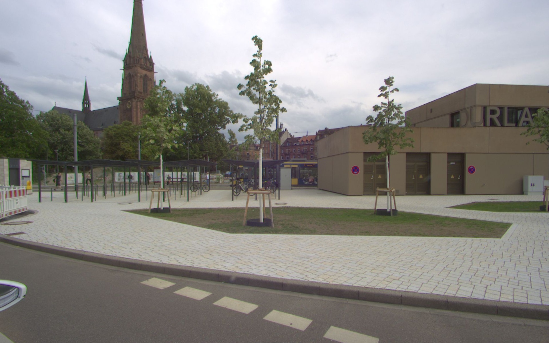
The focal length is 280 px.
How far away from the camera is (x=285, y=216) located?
12.5 meters

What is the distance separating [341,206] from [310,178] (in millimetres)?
16550

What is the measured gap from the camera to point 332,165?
22704 mm

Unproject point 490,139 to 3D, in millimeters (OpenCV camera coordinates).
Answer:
(15102, -2516, 19671)

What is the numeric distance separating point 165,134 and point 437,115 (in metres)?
21.8

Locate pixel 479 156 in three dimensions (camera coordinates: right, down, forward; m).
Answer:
(14.32, -1.35, 19.62)

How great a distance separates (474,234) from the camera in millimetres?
7765

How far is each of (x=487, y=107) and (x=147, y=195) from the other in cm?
2534

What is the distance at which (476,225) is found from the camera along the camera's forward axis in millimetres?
9226

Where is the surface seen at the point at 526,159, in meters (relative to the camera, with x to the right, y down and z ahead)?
(17.82, -1.21, 19.90)

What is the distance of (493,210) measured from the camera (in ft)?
43.6

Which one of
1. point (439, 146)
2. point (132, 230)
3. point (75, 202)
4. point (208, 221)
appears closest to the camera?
point (132, 230)

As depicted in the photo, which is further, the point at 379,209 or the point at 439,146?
the point at 439,146

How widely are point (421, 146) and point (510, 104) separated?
720 cm

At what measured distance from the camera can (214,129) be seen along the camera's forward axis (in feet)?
196

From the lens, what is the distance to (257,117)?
9.77 metres

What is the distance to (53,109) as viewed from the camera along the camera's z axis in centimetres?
6810

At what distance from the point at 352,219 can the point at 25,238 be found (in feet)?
33.5

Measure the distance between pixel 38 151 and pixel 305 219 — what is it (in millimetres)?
73020

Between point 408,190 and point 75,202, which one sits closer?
point 75,202

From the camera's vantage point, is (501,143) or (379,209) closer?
(379,209)

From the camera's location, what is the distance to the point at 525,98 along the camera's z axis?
65.1 ft

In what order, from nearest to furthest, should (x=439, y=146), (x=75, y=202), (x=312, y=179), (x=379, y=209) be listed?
(x=379, y=209) → (x=75, y=202) → (x=439, y=146) → (x=312, y=179)
